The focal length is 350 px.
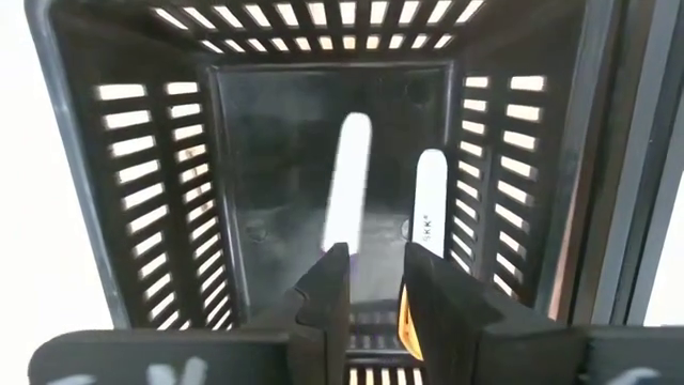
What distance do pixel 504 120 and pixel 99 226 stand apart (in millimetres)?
106

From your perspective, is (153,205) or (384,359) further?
(384,359)

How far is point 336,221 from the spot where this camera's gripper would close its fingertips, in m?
0.030

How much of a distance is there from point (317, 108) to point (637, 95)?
100mm

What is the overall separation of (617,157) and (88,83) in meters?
0.150

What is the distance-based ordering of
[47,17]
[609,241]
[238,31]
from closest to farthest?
[47,17] < [238,31] < [609,241]

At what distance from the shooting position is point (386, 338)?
154mm

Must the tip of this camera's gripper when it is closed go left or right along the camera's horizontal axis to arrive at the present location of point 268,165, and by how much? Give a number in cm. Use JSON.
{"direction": "left", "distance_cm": 3.8}

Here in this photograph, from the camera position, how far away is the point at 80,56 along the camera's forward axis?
2.91 inches

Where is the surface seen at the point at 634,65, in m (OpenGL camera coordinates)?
(0.088, 0.038, -0.103)

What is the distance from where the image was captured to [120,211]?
0.087 m

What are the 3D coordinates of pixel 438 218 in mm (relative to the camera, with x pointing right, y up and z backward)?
(35, -9, -125)

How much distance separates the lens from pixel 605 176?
11.5 cm

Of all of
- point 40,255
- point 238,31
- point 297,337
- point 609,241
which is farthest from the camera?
point 40,255

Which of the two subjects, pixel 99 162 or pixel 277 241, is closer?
pixel 99 162

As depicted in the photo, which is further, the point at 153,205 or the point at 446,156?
the point at 446,156

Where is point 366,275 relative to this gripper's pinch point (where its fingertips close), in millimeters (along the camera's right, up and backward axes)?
(-1, -15, -34)

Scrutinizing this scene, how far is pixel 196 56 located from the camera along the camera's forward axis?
4.22 inches

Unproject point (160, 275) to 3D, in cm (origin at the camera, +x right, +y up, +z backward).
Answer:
(-5.4, -2.4, -10.2)

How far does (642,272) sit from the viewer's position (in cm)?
12.4

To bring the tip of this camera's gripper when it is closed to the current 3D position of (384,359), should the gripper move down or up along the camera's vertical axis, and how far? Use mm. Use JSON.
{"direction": "down", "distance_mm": 55}

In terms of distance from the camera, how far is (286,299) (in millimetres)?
69

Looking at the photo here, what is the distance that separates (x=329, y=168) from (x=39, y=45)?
0.084 m

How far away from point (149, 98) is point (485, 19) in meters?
0.089

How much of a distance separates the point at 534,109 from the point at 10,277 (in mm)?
214

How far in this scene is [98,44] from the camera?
0.077 metres

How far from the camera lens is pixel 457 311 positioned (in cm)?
6.7
